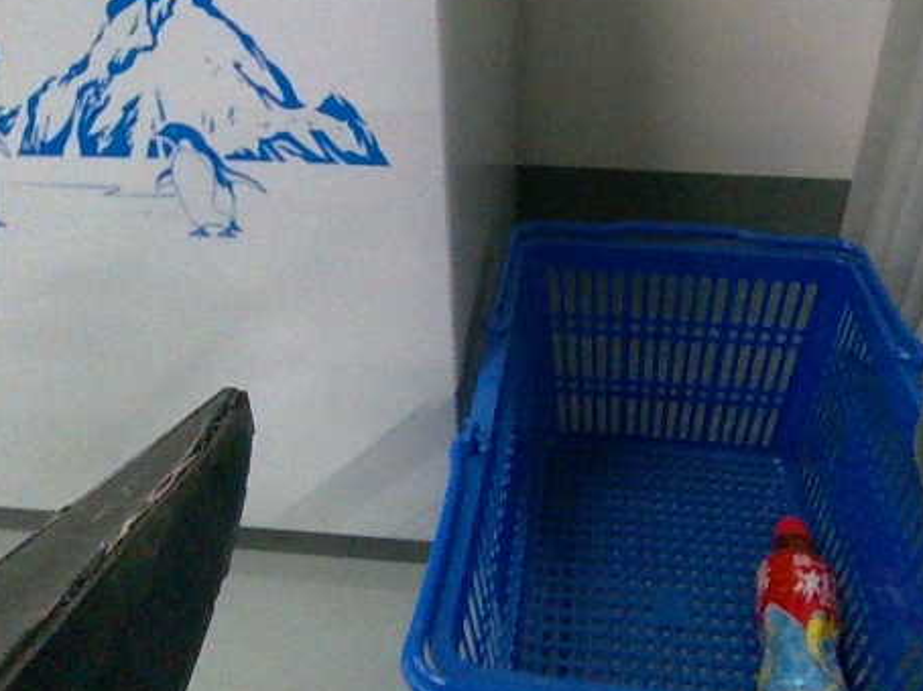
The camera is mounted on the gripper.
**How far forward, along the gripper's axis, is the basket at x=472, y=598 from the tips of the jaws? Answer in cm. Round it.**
Approx. 25 centimeters

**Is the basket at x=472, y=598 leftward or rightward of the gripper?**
Left

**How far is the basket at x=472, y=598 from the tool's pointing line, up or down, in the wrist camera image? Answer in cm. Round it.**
Down: 37 centimeters

